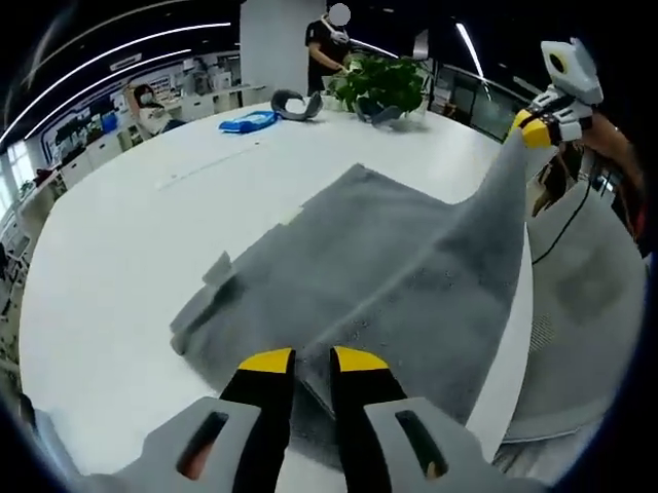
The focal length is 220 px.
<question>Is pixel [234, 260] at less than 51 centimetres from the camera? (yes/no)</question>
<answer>Yes</answer>
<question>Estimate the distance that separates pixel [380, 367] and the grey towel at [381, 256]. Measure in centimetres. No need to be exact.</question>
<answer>About 15 centimetres apart.</answer>
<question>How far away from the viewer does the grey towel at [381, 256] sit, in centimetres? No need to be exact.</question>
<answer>Somewhere near 22 centimetres.</answer>
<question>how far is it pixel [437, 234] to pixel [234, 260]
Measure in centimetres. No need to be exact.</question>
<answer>Roughly 23 centimetres.</answer>
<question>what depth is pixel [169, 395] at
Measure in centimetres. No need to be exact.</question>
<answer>Looks like 11 centimetres.</answer>
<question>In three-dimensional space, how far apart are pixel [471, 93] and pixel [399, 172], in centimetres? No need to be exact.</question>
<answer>~765 centimetres</answer>
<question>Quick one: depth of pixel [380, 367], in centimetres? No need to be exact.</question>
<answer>Estimated at 8 centimetres.</answer>
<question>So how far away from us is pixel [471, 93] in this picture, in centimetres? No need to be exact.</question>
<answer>Looks like 423 centimetres.</answer>
